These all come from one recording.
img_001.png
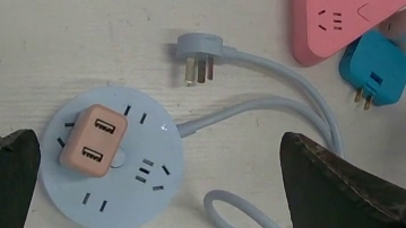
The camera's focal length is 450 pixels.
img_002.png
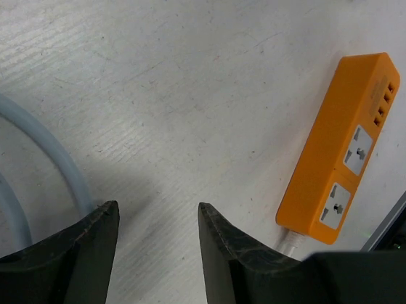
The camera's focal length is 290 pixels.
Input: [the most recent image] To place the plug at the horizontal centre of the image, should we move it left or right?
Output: left
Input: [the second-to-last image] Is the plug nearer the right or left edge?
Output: right
